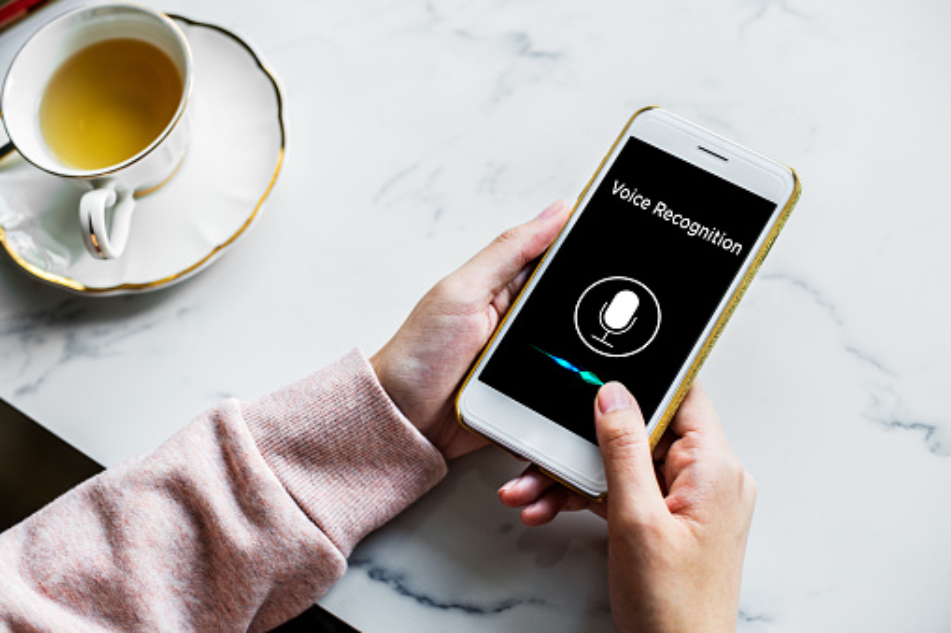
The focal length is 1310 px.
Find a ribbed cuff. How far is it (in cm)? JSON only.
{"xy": [344, 450], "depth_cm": 50.7}
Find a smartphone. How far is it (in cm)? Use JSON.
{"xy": [628, 292], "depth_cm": 50.0}
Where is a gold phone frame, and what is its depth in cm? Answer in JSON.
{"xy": [705, 346], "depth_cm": 49.2}
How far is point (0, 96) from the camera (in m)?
0.515
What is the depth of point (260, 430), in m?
0.504
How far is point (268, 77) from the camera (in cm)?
55.6
